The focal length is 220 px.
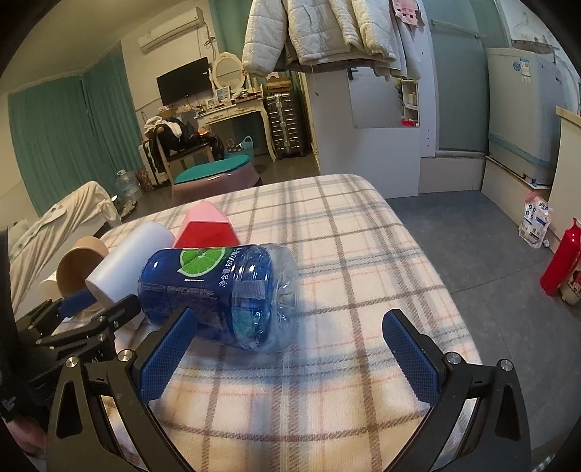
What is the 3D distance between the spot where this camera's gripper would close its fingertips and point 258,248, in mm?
40

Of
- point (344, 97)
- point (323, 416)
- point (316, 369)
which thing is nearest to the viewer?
point (323, 416)

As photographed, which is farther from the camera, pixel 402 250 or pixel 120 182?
pixel 120 182

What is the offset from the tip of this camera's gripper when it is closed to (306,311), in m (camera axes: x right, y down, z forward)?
(0.011, 0.016, 0.038)

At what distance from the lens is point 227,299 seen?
11.2 cm

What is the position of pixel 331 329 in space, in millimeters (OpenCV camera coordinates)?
(29, 61, 150)

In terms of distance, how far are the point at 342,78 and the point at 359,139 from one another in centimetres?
34.2

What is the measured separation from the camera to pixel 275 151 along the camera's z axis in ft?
7.250

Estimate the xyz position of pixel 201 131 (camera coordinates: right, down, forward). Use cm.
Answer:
(-76.3, -96.6, 164.6)

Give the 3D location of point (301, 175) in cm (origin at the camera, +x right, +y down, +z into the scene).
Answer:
(9.3, -57.4, 181.3)

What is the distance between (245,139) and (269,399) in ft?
7.157

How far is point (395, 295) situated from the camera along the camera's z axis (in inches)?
6.31

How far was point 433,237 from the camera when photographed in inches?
36.60

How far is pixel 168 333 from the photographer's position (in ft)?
0.259

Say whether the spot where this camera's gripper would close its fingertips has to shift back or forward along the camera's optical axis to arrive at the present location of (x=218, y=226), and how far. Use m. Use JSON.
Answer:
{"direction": "forward", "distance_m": 0.058}

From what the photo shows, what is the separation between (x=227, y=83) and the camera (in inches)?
78.63

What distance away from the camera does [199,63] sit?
183.1cm

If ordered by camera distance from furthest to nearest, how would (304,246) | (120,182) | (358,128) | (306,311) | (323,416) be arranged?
(120,182) > (358,128) > (304,246) > (306,311) > (323,416)

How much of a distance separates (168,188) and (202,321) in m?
2.756

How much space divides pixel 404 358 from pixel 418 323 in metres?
0.072

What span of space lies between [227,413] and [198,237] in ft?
0.461

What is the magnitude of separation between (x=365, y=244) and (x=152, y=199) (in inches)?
104.09

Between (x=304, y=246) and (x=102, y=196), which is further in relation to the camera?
(x=102, y=196)

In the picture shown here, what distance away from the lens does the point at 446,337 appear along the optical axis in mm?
119

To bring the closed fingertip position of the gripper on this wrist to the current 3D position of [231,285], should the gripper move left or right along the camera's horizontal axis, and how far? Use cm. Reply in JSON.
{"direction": "left", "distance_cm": 3.2}

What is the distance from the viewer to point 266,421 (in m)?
0.103

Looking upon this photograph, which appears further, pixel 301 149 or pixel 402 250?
pixel 301 149
